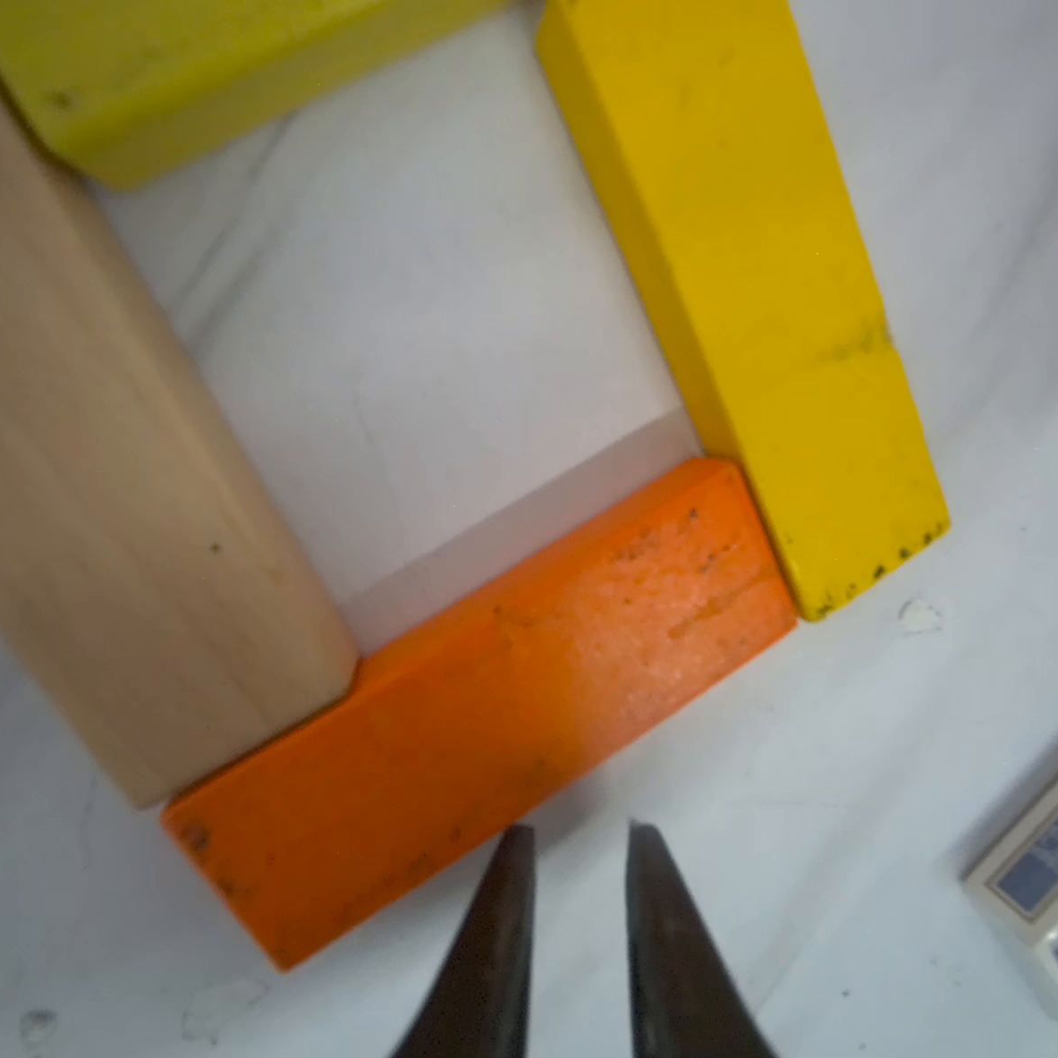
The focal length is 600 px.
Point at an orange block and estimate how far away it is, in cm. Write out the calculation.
Position in the image: (538, 676)
Edges: (219, 890), (761, 523)
Apparent size = √((761 − 219)² + (890 − 523)²) = 655 px
Actual size ≈ 8.8 cm
Distance from the camera = focal length × actual size / apparent size = 600 × 8.8 / 655 = 8.1 cm
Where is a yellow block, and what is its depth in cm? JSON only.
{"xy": [681, 80], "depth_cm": 7.7}
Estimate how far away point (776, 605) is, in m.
0.10
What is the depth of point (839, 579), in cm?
9.6
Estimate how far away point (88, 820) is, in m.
0.09
